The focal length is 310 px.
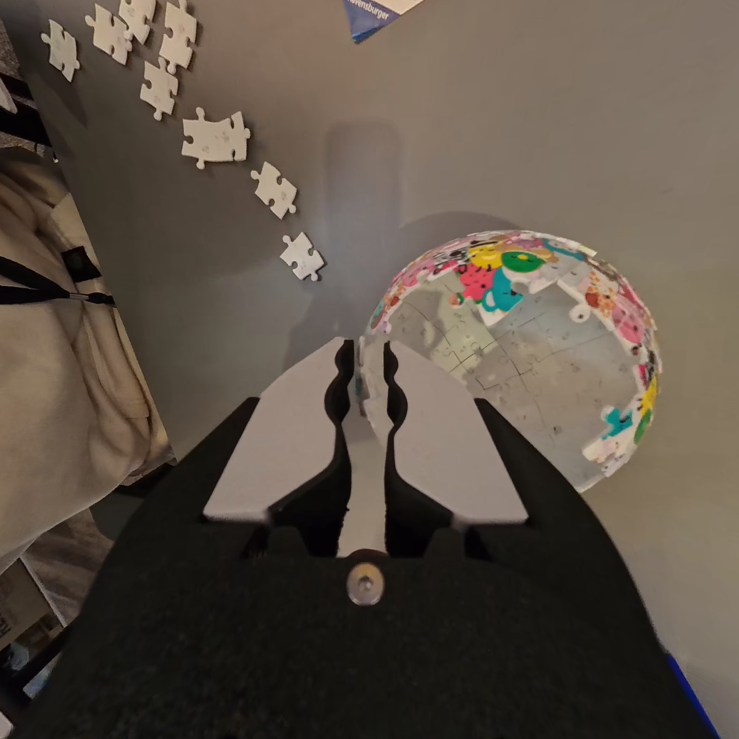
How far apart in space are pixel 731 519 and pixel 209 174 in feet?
1.472

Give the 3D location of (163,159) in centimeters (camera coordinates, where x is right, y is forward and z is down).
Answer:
(-16.8, 25.3, -17.1)

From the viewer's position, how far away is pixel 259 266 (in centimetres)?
25.8

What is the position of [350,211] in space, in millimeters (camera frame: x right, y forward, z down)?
(-14, 221, -112)

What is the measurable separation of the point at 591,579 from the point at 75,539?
10.793 feet

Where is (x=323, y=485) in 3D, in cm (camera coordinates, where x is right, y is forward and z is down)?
(-1.0, 6.8, 2.6)

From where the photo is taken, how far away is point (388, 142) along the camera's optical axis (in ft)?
0.652

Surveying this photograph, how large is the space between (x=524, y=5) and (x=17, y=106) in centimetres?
45.2

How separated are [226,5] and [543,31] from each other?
0.198 metres

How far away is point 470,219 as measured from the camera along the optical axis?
0.652ft

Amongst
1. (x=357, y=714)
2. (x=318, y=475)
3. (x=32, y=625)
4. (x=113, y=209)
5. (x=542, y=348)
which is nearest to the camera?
(x=357, y=714)

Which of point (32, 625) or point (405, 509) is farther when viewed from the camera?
point (32, 625)

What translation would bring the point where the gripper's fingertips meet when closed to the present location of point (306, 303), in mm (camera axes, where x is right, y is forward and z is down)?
(-52, 112, -44)

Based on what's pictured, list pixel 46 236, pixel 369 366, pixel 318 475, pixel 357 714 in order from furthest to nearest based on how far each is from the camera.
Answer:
pixel 46 236 → pixel 369 366 → pixel 318 475 → pixel 357 714

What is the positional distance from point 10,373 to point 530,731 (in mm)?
414

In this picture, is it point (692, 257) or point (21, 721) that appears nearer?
point (21, 721)

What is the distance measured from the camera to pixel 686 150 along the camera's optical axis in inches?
6.22

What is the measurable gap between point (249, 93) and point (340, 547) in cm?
40.8

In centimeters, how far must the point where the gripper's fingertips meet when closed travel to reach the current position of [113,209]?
30.8

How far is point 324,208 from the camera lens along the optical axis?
0.225 metres

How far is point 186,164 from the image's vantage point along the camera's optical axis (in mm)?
248

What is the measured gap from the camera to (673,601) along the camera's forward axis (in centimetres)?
23.8

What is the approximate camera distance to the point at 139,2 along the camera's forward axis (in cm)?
21.6

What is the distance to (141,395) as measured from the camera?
0.398 meters

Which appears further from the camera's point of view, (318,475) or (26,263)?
(26,263)

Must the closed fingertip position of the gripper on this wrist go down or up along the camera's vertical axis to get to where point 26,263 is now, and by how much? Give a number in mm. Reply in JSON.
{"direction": "up", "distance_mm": 94}

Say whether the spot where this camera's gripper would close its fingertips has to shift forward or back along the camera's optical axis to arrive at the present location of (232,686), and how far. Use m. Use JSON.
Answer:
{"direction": "back", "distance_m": 0.104}
